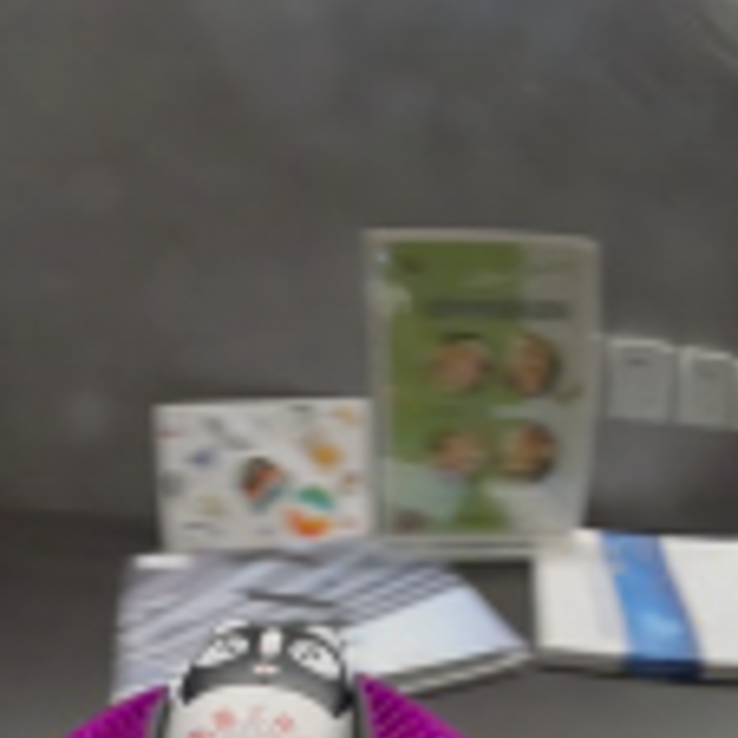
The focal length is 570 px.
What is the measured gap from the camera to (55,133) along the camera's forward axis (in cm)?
53.7

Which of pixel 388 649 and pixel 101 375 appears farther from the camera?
pixel 101 375

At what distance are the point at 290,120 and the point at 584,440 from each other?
0.432 meters

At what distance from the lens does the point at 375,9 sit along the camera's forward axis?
21.00 inches

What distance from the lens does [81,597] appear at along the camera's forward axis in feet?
1.464

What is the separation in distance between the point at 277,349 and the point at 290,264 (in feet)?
0.295

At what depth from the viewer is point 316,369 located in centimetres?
59.8

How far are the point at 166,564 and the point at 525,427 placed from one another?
0.369 metres

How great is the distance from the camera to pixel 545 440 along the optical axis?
54.0 centimetres

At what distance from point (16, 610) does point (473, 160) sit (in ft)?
2.065

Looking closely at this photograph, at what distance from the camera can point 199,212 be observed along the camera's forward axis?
0.564 m

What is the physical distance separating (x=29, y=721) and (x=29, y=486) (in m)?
0.385

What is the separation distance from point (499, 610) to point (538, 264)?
1.029ft

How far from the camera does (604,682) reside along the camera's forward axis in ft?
1.254

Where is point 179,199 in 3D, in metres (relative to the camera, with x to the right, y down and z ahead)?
(-0.188, -0.184, 0.560)

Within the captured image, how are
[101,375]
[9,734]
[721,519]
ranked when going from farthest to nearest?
[721,519] → [101,375] → [9,734]

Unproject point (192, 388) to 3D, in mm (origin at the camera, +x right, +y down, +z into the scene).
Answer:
(-188, 18, 594)

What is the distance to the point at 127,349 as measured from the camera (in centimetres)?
58.3

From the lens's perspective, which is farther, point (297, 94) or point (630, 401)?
point (630, 401)

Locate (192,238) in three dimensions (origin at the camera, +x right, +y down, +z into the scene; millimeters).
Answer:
(-177, -141, 568)

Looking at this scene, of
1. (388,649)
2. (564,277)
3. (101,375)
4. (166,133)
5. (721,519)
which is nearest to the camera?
(388,649)

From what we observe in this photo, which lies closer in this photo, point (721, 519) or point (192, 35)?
point (192, 35)

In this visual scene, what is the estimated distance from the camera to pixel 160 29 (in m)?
0.524
